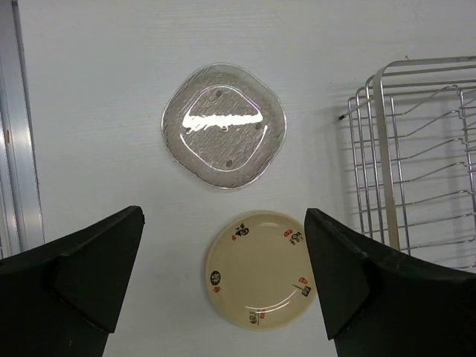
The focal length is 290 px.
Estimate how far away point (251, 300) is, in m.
0.377
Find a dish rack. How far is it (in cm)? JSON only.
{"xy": [412, 114], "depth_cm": 41.5}
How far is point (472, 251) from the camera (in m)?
0.432
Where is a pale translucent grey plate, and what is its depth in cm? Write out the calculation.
Position in the image: (224, 119)
Opposite edges: (177, 90), (271, 160)
Size in the image = sqrt((271 - 177)**2 + (160 - 90)**2) = 117 px
Real size ~ 15.0 cm
Depth = focal length * real size / size in the image = 290 * 15.0 / 117 = 37.2 cm
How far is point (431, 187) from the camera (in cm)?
42.1
